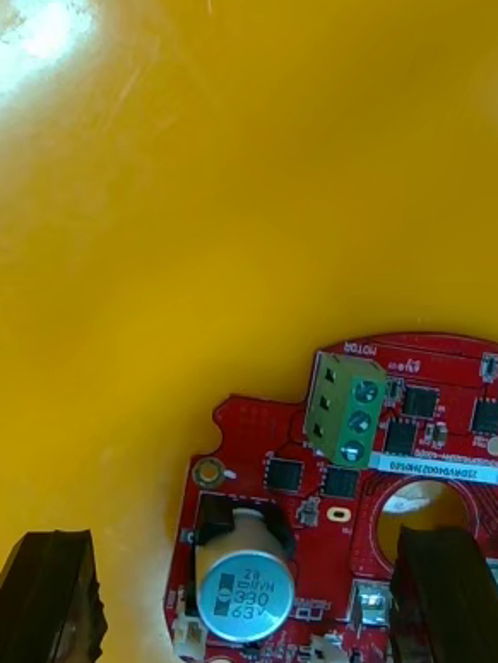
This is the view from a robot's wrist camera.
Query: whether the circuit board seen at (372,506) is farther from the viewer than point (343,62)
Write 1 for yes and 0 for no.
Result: 1
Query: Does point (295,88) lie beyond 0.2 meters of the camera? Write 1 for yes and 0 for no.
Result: 0
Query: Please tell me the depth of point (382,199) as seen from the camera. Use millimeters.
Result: The depth of point (382,199) is 117 millimeters.
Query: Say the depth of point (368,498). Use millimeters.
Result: From where the picture was taken, point (368,498) is about 131 millimeters away.
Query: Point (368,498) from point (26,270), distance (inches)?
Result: Point (368,498) and point (26,270) sit about 3.0 inches from each other.
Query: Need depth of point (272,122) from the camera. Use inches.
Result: The camera sees point (272,122) at a depth of 4.3 inches.
